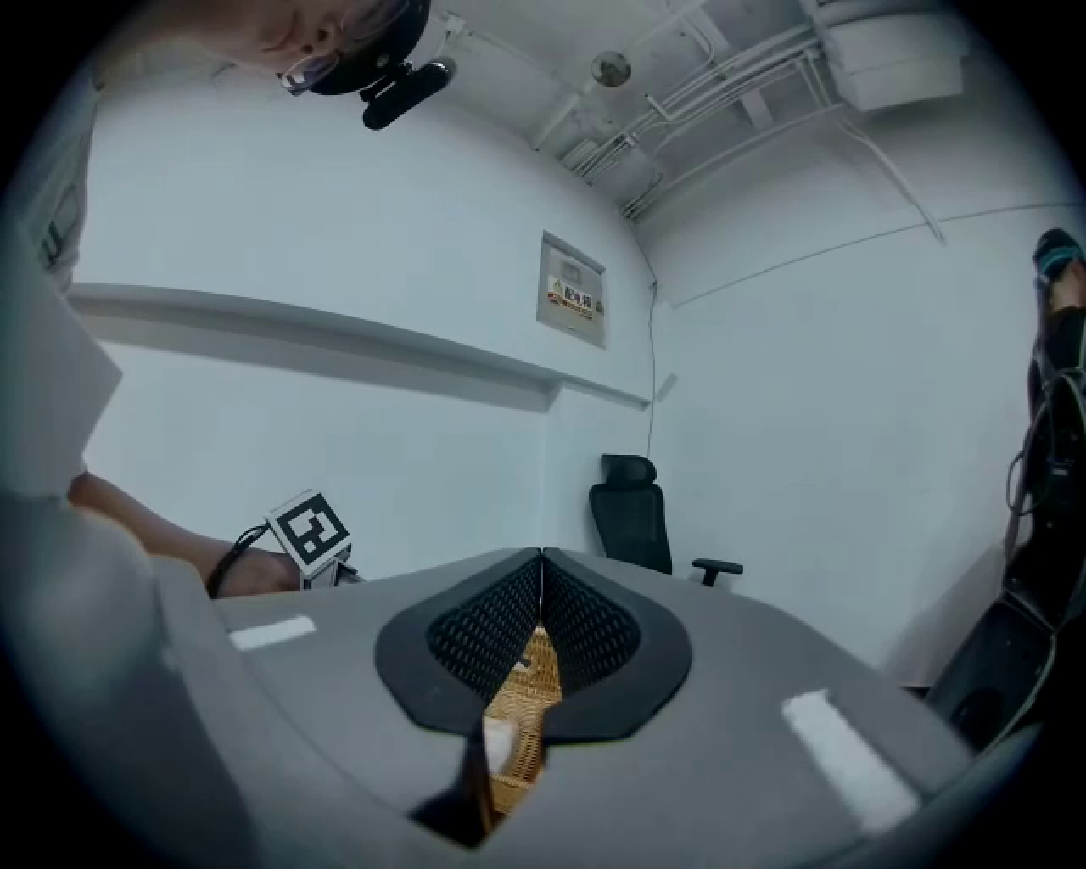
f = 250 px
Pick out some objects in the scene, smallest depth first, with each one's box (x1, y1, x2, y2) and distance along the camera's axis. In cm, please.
- black office chair: [589, 455, 743, 587]; 111.6 cm
- electrical panel box: [536, 233, 607, 350]; 119.6 cm

